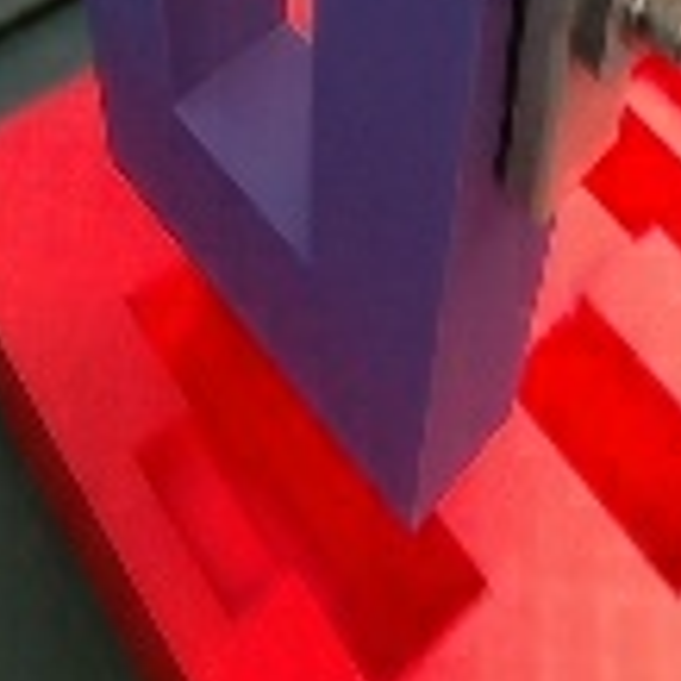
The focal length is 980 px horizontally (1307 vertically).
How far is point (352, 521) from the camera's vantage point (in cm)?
27.8

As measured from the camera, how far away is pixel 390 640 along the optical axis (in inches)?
10.55

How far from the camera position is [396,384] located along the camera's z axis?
16.8 cm

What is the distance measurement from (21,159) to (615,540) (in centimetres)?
18.0

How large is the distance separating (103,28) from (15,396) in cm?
9.4

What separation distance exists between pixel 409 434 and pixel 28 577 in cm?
15.3

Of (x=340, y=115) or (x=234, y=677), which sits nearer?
(x=340, y=115)

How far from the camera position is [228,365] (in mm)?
299

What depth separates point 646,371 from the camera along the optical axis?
0.262 m

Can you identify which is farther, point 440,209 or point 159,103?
point 159,103

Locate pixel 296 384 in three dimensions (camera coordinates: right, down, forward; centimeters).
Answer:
(-0.9, 0.6, 19.9)

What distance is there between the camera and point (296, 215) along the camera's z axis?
182mm

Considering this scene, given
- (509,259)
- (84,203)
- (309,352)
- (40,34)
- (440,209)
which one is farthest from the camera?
(40,34)

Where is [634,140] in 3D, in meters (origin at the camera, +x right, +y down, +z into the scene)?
(0.100, -0.051, 0.327)

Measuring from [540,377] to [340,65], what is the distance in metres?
0.172

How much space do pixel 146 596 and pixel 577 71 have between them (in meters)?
0.145

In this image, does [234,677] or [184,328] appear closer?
[234,677]

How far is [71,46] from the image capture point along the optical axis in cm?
38.5

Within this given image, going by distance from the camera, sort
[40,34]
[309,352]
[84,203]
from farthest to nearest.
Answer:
[40,34], [84,203], [309,352]

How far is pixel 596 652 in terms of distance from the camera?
22.3 centimetres

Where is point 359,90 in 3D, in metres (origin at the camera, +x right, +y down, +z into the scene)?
(0.003, -0.027, 0.139)

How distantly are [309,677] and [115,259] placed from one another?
0.102 metres

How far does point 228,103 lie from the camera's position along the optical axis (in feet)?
0.636
